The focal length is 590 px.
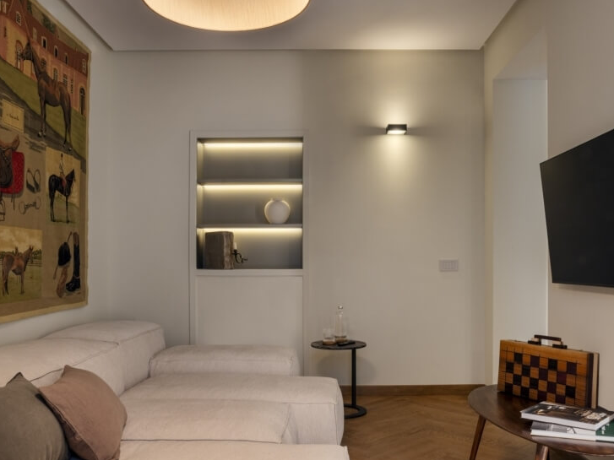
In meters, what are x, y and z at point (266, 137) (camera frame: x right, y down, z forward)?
(-0.34, -0.77, 4.91)

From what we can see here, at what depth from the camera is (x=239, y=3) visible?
216 centimetres

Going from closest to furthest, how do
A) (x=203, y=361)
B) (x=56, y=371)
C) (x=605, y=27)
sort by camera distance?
(x=56, y=371) < (x=605, y=27) < (x=203, y=361)

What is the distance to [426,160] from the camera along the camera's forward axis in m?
5.01

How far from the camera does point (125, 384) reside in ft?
10.3

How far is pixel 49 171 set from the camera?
3.58 meters

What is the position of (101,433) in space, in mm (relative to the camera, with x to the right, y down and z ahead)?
(-726, 720, 2003)

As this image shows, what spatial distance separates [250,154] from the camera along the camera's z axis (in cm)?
511

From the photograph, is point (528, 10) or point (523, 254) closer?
point (528, 10)

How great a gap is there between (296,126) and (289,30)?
78 cm

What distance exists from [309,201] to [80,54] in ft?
6.81

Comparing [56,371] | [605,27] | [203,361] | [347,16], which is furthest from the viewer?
[347,16]

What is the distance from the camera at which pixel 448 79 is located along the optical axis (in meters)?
5.06

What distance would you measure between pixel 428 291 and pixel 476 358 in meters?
0.67

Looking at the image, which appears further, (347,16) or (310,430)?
(347,16)

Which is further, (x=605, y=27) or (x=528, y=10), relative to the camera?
(x=528, y=10)

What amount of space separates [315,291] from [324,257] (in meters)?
0.30

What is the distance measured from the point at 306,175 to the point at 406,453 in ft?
7.72

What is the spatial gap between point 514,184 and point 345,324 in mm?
1740

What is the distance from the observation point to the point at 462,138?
5030mm

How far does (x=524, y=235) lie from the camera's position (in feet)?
15.7

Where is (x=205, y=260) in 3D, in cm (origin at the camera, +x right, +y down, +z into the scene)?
(-85, 26, 486)

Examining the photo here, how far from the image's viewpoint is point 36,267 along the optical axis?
11.0 feet
